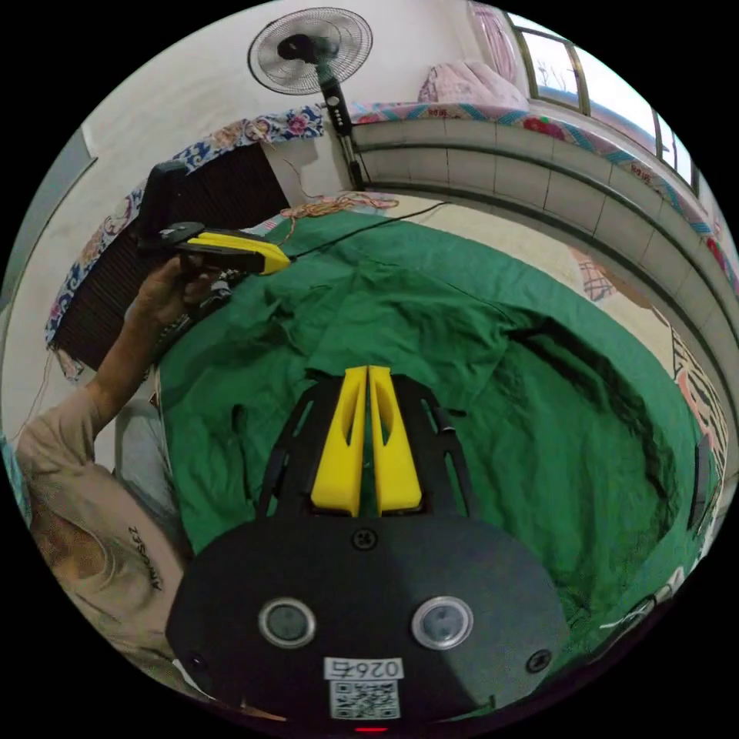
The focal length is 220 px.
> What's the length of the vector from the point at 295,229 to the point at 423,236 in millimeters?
Approximately 604 millimeters
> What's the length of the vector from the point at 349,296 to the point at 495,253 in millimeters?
Approximately 398 millimeters
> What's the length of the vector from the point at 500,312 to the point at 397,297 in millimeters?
Approximately 188 millimeters
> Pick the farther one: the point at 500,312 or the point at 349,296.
The point at 349,296
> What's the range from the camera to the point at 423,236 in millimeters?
Approximately 543 millimeters
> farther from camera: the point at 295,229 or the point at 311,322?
The point at 295,229
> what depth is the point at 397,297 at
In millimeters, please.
Approximately 392 millimeters
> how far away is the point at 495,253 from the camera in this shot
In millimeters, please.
Approximately 449 millimeters
